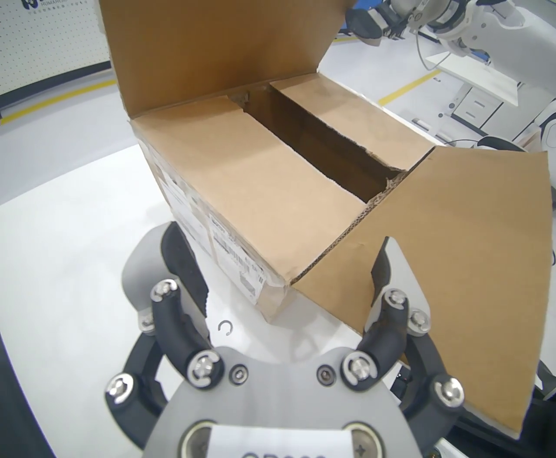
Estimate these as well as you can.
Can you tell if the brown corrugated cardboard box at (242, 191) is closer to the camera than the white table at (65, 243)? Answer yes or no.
Yes
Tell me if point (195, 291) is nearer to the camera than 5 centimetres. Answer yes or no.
No
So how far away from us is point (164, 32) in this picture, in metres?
Around 0.154 metres
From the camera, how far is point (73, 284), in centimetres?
Around 25.9 centimetres
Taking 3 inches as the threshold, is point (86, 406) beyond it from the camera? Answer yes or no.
Yes
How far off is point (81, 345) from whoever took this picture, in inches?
Around 8.9 inches
